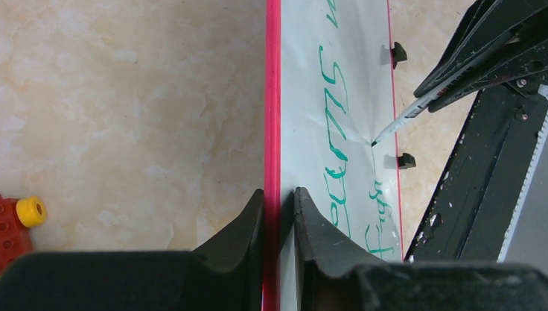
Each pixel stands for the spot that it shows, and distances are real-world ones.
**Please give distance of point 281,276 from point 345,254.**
0.050 m.

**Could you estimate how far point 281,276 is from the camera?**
0.120 m.

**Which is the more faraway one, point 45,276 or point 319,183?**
Point 319,183.

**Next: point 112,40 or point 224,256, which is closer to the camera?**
Point 224,256.

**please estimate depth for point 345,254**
0.077 m.

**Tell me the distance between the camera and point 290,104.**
0.150 m.

